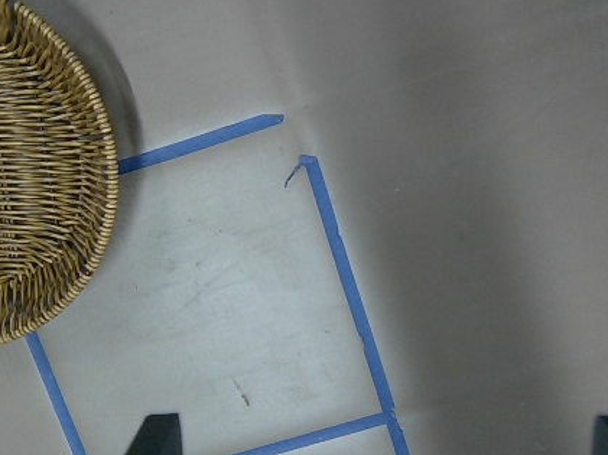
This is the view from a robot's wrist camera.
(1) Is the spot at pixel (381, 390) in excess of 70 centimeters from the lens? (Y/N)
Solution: N
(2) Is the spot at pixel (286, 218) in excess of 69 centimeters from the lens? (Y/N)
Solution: N
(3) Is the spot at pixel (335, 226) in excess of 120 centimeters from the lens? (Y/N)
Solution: N
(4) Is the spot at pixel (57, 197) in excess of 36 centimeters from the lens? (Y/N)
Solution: Y
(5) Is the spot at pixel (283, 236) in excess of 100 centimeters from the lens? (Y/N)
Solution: N
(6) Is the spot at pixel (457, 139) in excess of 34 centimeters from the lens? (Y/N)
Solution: Y
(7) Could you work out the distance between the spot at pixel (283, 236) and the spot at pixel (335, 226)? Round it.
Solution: 4 centimeters
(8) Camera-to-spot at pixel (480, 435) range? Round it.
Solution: 51 centimeters
